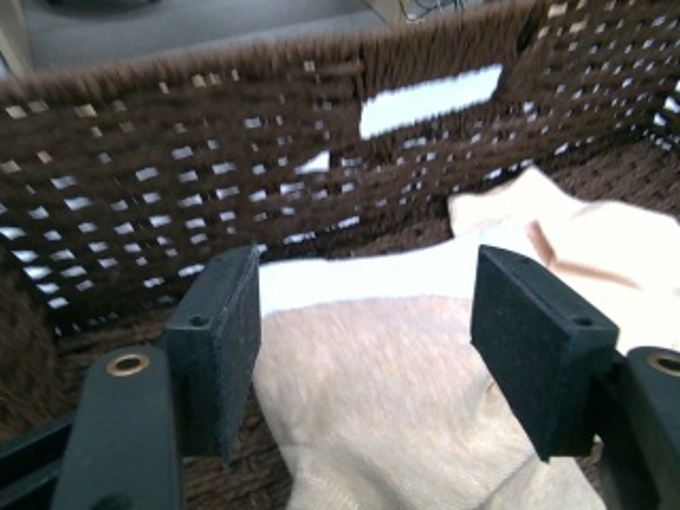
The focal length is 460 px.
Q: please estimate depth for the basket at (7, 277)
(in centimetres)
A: 15.4 centimetres
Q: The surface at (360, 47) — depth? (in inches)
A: 6.7 inches
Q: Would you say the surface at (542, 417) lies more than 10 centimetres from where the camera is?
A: Nope
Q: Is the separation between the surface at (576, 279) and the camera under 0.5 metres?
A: Yep
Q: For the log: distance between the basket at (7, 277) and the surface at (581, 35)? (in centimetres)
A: 26.2 centimetres
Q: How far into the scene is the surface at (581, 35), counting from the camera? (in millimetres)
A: 220 millimetres
